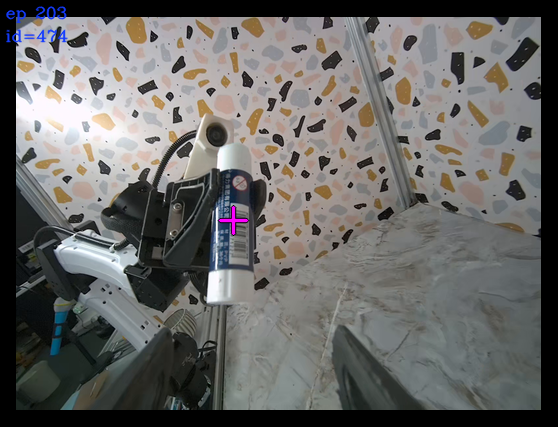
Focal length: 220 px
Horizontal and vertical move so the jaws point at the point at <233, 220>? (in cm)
left: 1.0 centimeters / up: 2.9 centimeters
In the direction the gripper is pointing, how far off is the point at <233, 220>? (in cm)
4.4 centimeters
